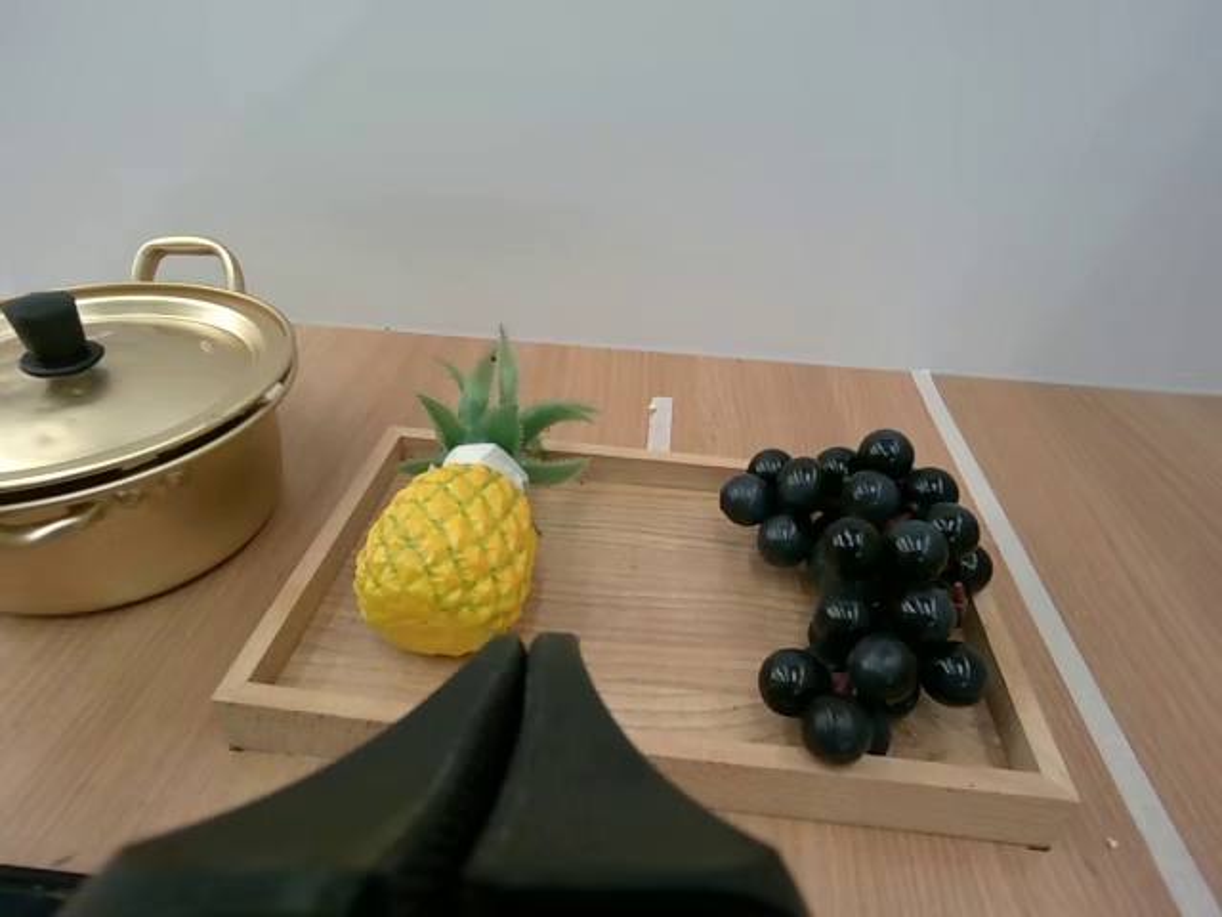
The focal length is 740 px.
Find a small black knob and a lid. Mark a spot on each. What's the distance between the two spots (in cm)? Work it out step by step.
Small black knob: pixel (44, 319), depth ≈ 27.0 cm
Lid: pixel (121, 373), depth ≈ 28.6 cm
Offset across the image ≈ 2.5 cm
Depth offset = 28.6 − 27.0 = 1.6 cm
Distance = √(offset across the image² + depth offset²) = √(2.5² + 1.6²) = 3.0 cm
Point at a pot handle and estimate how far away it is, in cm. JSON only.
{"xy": [155, 249], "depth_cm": 36.1}
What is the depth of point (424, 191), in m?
0.439
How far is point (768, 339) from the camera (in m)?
0.473
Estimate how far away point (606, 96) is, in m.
0.400
